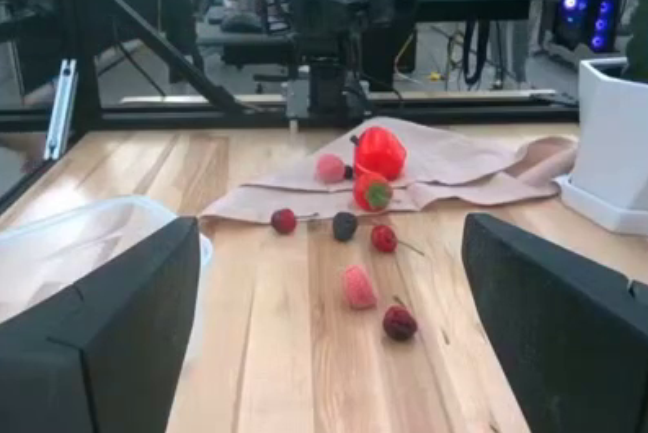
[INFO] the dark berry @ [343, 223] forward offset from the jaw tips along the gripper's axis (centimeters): 34.0
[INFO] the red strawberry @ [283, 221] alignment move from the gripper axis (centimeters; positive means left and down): [1.0, 19.0]
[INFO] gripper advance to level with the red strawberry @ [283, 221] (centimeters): 34.9
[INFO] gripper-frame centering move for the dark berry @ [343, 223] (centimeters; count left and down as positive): [-4.6, 18.7]
